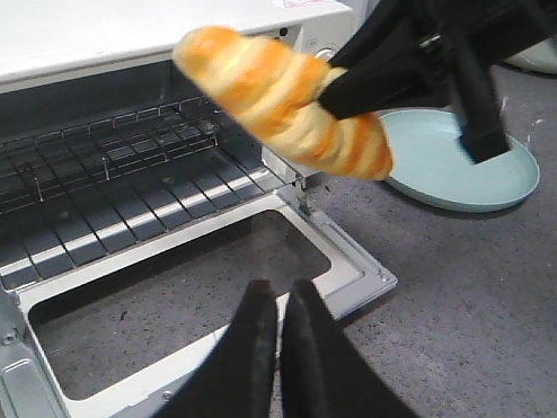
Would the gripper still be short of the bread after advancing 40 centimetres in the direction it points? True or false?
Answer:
False
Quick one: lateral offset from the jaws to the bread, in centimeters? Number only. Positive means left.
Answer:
-0.3
